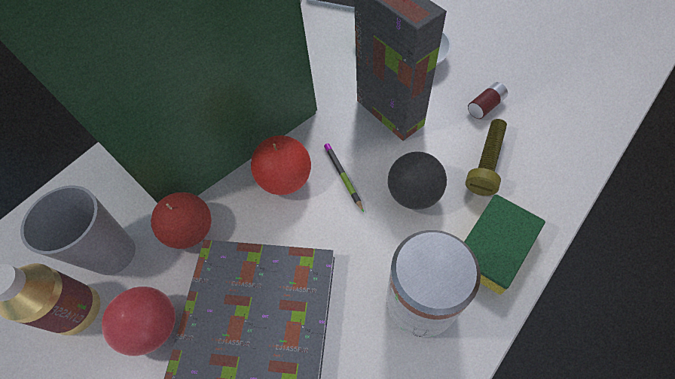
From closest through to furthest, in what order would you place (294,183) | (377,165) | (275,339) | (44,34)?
(44,34)
(275,339)
(294,183)
(377,165)

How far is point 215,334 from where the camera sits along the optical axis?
0.414m

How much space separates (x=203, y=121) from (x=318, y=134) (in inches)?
6.44

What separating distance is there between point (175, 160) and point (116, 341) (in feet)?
0.622

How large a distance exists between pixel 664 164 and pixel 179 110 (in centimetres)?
168.7

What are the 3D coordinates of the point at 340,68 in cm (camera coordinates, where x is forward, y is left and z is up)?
(61.4, -0.5, 18.0)

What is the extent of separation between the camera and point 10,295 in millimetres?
364

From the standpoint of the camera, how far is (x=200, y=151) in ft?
1.549

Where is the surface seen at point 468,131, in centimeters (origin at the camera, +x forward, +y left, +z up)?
(54.4, -17.2, 7.6)

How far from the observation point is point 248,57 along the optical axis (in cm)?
42.7

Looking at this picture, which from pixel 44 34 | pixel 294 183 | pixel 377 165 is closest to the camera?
pixel 44 34

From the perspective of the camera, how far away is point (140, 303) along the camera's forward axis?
0.394 meters

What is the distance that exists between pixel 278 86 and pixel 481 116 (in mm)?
265

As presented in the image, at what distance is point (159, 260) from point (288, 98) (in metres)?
0.246

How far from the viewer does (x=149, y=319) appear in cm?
39.1

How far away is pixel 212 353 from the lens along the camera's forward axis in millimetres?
405

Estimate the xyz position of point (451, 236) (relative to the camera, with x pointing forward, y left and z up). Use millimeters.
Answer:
(358, -99, -41)

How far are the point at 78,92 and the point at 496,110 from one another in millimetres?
480

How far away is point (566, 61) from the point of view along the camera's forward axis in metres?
0.593

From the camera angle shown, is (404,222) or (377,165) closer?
(404,222)

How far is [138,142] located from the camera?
40.6 centimetres

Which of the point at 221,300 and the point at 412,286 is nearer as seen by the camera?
the point at 412,286
